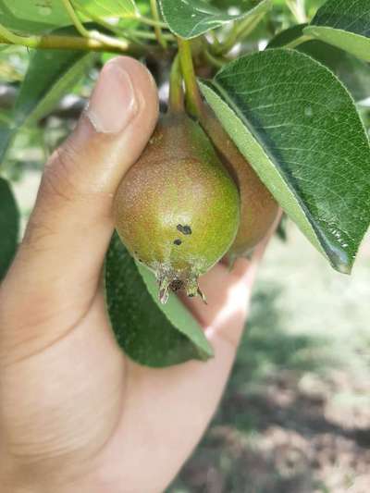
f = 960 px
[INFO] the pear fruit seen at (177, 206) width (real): 3.1 cm
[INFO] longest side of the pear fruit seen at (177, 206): 4.8 cm
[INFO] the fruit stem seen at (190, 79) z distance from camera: 26.1 cm
